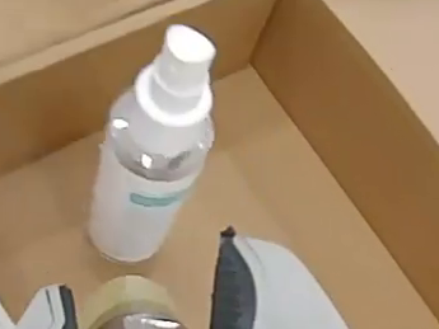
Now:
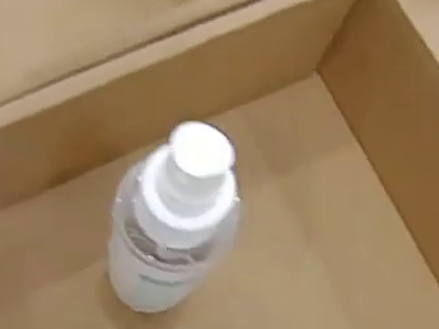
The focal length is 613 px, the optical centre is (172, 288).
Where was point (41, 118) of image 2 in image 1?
[28, 83]
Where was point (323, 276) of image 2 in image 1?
[276, 227]
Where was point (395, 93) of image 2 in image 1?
[319, 68]
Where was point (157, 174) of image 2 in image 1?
[149, 82]
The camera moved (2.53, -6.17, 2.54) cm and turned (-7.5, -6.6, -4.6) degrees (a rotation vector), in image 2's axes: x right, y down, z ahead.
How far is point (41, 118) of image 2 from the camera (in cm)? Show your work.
In image 1: (28, 83)
Lens distortion: small
Without the rotation = (28, 83) rotated by (7.5, 6.6, 4.6) degrees = (116, -15)
Disparity in y = -15 − 118 = -133 px
Pixels from centre = -15 − 288 = -303 px
Depth = (focal length × move down − pixels from centre × move ahead) ÷ disparity = (613 × (-6.17) − (-303) × 2.54) ÷ (-133) = (-3782.21 − (-769.62)) ÷ (-133) = -3012.59 ÷ (-133) = 22.7 cm
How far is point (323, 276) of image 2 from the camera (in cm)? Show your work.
In image 1: (276, 227)
Lens distortion: small
Without the rotation = (276, 227) rotated by (7.5, 6.6, 4.6) degrees = (362, 154)
Disparity in y = 154 − 276 = -122 px
Pixels from centre = 154 − 288 = -134 px
Depth = (focal length × move down − pixels from centre × move ahead) ÷ disparity = (613 × (-6.17) − (-134) × 2.54) ÷ (-122) = (-3782.21 − (-340.36)) ÷ (-122) = -3441.85 ÷ (-122) = 28.2 cm
